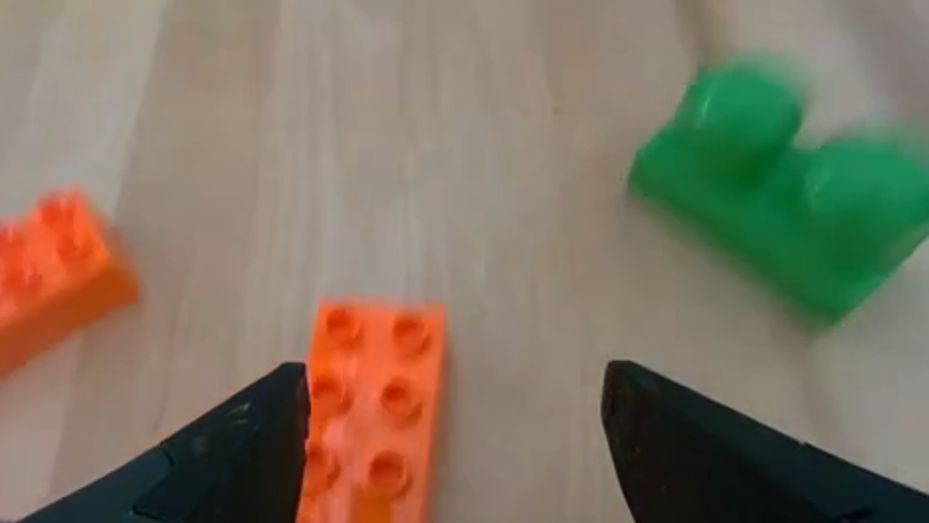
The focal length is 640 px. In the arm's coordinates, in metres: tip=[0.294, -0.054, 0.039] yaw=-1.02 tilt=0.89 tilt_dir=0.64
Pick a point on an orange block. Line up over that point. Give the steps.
Orange block: at (375, 446)
Going straight down, the gripper lands at: (461, 478)
Error right in the picture ≈ -0.018 m
Error up in the picture ≈ 0.003 m
Picture right, in the arm's axes = (cos(yaw), sin(yaw)) = (cos(-1.02), sin(-1.02)) = (0.523, -0.852)
Picture up, in the arm's axes = (-sin(yaw), cos(yaw)) = (0.852, 0.523)
Move = error right · picture right + error up · picture up = -0.018 · (0.523, -0.852) + 0.003 · (0.852, 0.523) = (-0.007, 0.017) m
New position = tip + move = (0.294, -0.054) + (-0.007, 0.017) = (0.287, -0.037) m
Length of the move = √((-0.007)² + 0.017²) = 0.018 m
Lined up already (within 0.02 m)? 0.018 < 0.02, so yes
